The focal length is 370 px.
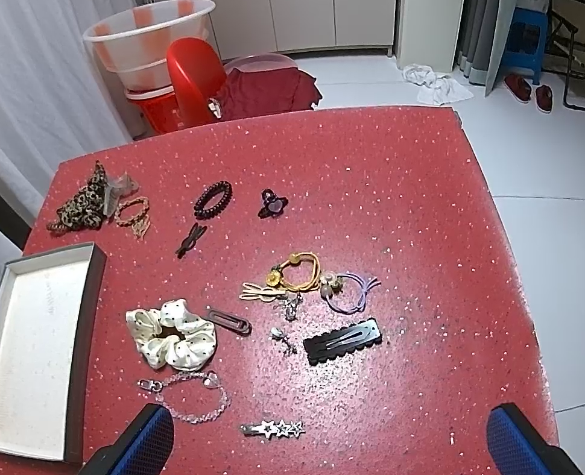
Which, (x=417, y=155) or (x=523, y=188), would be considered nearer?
(x=417, y=155)

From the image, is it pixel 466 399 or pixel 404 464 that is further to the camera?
pixel 466 399

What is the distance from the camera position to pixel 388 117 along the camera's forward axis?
58.0 centimetres

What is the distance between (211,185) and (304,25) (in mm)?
1447

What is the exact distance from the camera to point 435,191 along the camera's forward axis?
479 mm

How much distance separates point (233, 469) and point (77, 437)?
0.198 m

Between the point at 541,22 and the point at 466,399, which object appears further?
the point at 541,22

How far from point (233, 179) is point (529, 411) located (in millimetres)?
484

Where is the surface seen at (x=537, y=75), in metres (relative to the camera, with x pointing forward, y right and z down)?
(1.542, 1.249, -0.937)

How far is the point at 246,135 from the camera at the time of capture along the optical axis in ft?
1.952

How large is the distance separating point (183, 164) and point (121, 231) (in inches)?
5.65

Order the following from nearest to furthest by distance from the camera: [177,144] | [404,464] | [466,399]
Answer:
1. [404,464]
2. [466,399]
3. [177,144]

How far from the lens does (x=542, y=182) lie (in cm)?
119.2

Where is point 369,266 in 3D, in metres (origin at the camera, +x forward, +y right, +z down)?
(0.424, 0.089, 0.032)

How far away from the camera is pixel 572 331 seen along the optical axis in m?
0.872

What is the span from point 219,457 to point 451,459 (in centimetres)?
23.4

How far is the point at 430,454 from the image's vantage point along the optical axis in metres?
0.296

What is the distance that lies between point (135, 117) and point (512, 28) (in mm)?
1743

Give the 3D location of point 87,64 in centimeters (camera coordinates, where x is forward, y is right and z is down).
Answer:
(100.1, -67.8, -59.7)

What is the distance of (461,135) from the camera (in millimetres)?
541

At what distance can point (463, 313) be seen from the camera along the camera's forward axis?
37.4cm

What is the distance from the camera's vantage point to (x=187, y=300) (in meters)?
0.431

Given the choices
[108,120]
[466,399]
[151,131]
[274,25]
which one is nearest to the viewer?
[466,399]
